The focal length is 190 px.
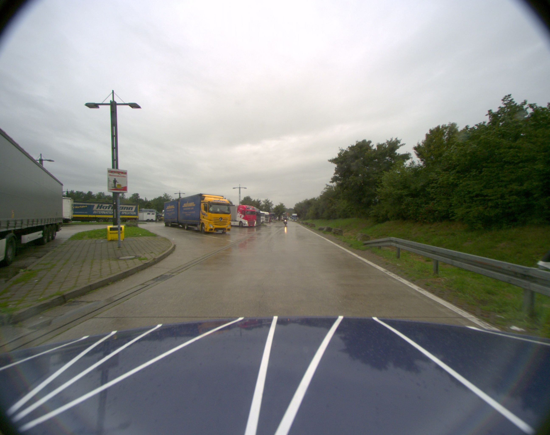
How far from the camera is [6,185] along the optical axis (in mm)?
5860

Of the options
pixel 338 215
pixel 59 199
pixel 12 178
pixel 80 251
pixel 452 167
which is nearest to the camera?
pixel 12 178

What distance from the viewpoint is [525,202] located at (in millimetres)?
6260

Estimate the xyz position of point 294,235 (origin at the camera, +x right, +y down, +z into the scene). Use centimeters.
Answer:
(172, 148, 1788)

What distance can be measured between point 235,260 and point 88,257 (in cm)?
566

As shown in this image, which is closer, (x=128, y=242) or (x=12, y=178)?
(x=12, y=178)

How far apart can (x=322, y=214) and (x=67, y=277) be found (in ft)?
124

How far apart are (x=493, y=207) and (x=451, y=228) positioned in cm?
273

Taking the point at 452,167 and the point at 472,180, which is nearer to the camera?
the point at 472,180

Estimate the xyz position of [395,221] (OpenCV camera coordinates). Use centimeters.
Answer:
(956, 13, 1547)

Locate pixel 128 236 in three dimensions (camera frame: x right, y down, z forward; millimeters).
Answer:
(-10561, 1208, 13810)

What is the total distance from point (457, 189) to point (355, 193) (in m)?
11.7

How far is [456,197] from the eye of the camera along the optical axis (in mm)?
8626

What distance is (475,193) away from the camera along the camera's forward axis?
7452 millimetres

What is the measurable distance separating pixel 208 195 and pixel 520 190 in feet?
67.5

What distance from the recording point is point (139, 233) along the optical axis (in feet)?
54.8

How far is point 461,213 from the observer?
8.02 m

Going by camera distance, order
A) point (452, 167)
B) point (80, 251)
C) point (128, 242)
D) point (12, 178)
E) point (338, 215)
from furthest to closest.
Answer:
point (338, 215)
point (128, 242)
point (452, 167)
point (80, 251)
point (12, 178)

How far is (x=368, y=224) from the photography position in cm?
1925

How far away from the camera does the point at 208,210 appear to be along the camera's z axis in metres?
18.3

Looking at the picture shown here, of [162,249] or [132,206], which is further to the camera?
[132,206]

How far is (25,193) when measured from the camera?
7.24 metres

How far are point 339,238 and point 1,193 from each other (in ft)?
55.3
